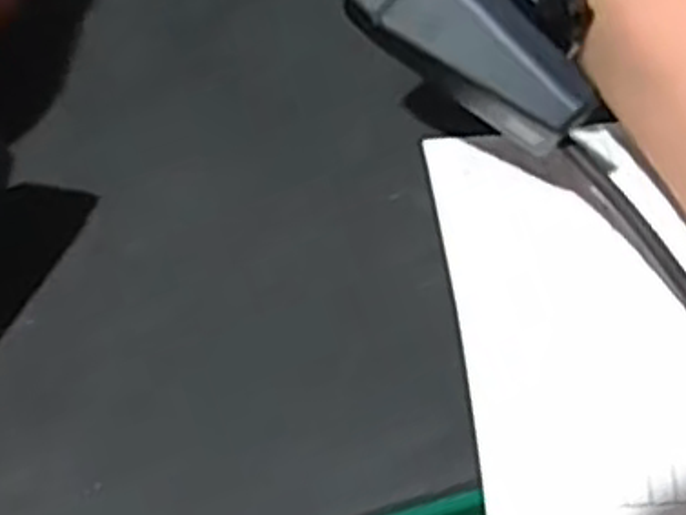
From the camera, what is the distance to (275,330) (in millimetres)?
307

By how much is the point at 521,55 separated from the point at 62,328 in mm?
147

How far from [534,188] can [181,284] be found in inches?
4.35

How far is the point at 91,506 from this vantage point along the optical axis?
27.0cm

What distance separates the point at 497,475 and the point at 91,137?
0.179 metres

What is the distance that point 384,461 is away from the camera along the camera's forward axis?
0.908 feet

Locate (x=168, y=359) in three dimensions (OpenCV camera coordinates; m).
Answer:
(-0.048, 0.028, 0.301)

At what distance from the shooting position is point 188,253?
1.071 feet

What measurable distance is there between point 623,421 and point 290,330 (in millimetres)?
95

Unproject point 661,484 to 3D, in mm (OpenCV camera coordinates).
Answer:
(82, 58, 274)

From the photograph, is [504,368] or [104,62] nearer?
[504,368]

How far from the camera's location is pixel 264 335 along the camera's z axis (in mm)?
306

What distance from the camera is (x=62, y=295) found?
315 mm

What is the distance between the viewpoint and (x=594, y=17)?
0.972 feet

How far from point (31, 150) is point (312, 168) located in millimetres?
91

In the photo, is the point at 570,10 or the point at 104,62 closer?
the point at 570,10

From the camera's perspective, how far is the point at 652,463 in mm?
275

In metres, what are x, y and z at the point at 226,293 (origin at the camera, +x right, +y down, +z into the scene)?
(-0.034, 0.011, 0.316)

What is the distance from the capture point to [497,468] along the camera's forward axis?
272 millimetres

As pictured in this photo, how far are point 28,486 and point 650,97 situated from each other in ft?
0.636
